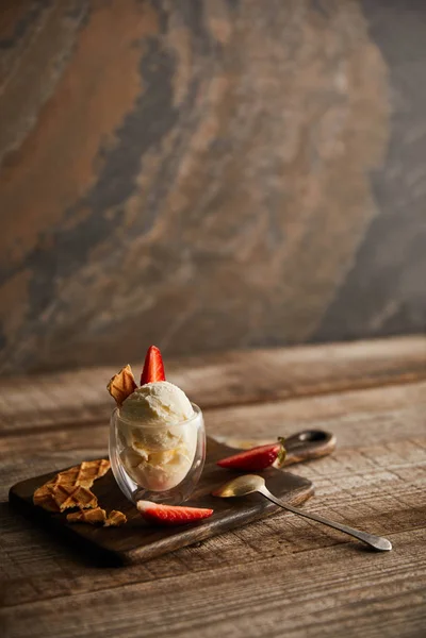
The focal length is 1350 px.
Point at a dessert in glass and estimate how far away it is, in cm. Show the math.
Position in the image: (156, 435)
Edges: (149, 348), (166, 503)
Apparent size = √((166 - 149)² + (503 - 348)²) = 156 px
True size ≈ 11.2 cm
Depth = focal length × true size / apparent size = 1350 × 11.2 / 156 = 96.9 cm
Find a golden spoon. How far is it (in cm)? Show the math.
Position in the image: (262, 489)
Edges: (226, 483), (390, 547)
Apparent size = √((390 - 226)² + (547 - 483)²) = 176 px
True size ≈ 13.0 cm
Depth = focal length × true size / apparent size = 1350 × 13.0 / 176 = 99.7 cm
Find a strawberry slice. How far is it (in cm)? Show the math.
Position in the image: (170, 514)
Edges: (137, 508), (211, 515)
Apparent size = √((211 - 137)² + (515 - 508)²) = 74 px
True size ≈ 5.1 cm
Depth = focal length × true size / apparent size = 1350 × 5.1 / 74 = 93.0 cm
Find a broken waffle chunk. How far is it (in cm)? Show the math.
Position in the image: (71, 487)
Edges: (34, 504), (110, 465)
Apparent size = √((110 - 34)² + (504 - 465)²) = 85 px
True size ≈ 6.2 cm
Depth = focal length × true size / apparent size = 1350 × 6.2 / 85 = 98.5 cm
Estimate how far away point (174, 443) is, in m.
0.96
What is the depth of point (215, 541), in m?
0.95
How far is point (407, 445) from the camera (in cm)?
115.4
